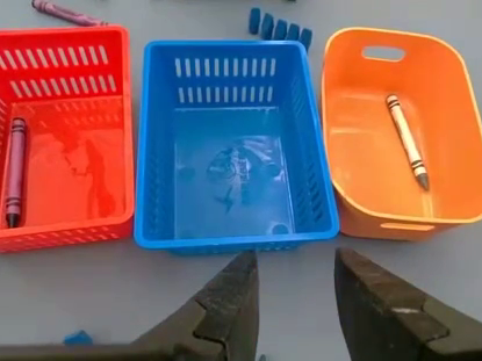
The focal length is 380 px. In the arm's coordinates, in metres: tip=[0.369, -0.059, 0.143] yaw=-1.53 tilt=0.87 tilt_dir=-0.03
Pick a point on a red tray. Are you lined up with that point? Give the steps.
Red tray: pixel (80, 163)
Where the gripper would land, going straight down: (257, 349)
Offset right in the picture ≈ -0.132 m
Offset up in the picture ≈ 0.125 m
Picture right, in the arm's axes = (cos(yaw), sin(yaw)) = (cos(-1.53), sin(-1.53)) = (0.041, -0.999)
Picture up, in the arm's axes = (-sin(yaw), cos(yaw)) = (0.999, 0.041)
Move = offset right * picture right + offset up * picture up = -0.132 * (0.041, -0.999) + 0.125 * (0.999, 0.041) = (0.119, 0.137) m
Goal = tip + move = (0.369, -0.059) + (0.119, 0.137) = (0.488, 0.078) m
Distance to move = sqrt(0.119^2 + 0.137^2) = 0.181 m
Lined up (within 0.02 m)? 0.181 >= 0.02, so no
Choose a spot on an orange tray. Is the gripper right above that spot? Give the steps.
Orange tray: pixel (455, 139)
Where the gripper would land, going straight down: (257, 349)
Offset right in the picture ≈ 0.138 m
Offset up in the picture ≈ 0.138 m
Picture right, in the arm's axes = (cos(yaw), sin(yaw)) = (cos(-1.53), sin(-1.53)) = (0.041, -0.999)
Picture up, in the arm's axes = (-sin(yaw), cos(yaw)) = (0.999, 0.041)
Move = offset right * picture right + offset up * picture up = 0.138 * (0.041, -0.999) + 0.138 * (0.999, 0.041) = (0.144, -0.132) m
Goal = tip + move = (0.369, -0.059) + (0.144, -0.132) = (0.513, -0.191) m
Distance to move = sqrt(0.144^2 + (-0.132)^2) = 0.195 m
Lined up (within 0.02 m)? 0.195 >= 0.02, so no
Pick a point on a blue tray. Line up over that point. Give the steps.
Blue tray: pixel (235, 138)
Where the gripper would land, going straight down: (257, 349)
Offset right in the picture ≈ -0.021 m
Offset up in the picture ≈ 0.155 m
Picture right, in the arm's axes = (cos(yaw), sin(yaw)) = (cos(-1.53), sin(-1.53)) = (0.041, -0.999)
Picture up, in the arm's axes = (-sin(yaw), cos(yaw)) = (0.999, 0.041)
Move = offset right * picture right + offset up * picture up = -0.021 * (0.041, -0.999) + 0.155 * (0.999, 0.041) = (0.154, 0.027) m
Goal = tip + move = (0.369, -0.059) + (0.154, 0.027) = (0.523, -0.032) m
Distance to move = sqrt(0.154^2 + 0.027^2) = 0.156 m
Lined up before moving (within 0.02 m)? 0.156 >= 0.02, so no
